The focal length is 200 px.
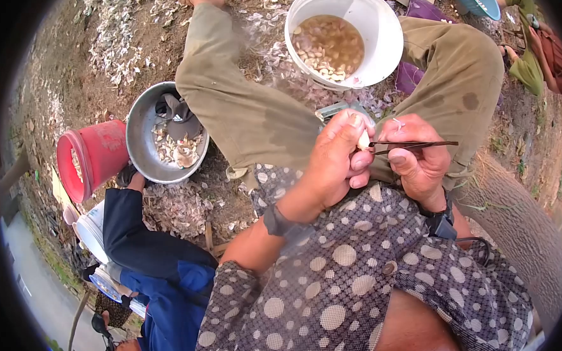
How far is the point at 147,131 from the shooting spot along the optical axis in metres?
0.679

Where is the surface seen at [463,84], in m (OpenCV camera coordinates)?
(0.292, -0.152, 0.182)

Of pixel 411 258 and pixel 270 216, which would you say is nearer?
pixel 411 258

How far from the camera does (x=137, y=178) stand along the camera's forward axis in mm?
726

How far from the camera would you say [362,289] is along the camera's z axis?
5.94 inches

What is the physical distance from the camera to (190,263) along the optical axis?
66.2 centimetres

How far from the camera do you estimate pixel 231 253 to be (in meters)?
0.319

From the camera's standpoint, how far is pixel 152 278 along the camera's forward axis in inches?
19.98

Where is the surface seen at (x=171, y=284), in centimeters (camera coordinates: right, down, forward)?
(-41.3, 39.6, 55.1)

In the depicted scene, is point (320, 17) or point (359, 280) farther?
point (320, 17)

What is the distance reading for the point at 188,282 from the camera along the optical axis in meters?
0.613

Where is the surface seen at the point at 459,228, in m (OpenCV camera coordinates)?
(0.319, 0.095, 0.231)

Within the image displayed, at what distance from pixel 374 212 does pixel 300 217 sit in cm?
10.2

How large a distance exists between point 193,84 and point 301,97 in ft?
1.285

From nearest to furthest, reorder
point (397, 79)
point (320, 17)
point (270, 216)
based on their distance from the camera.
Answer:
point (270, 216) → point (320, 17) → point (397, 79)

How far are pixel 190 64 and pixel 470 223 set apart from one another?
75.58 inches

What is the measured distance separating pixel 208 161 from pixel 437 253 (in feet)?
2.743

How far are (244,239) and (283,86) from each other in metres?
0.538

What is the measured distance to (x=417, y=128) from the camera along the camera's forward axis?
16.2cm

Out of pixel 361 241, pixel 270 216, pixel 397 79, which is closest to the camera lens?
pixel 361 241

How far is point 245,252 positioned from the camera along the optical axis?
0.995 ft

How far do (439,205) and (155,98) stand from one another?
3.069 feet
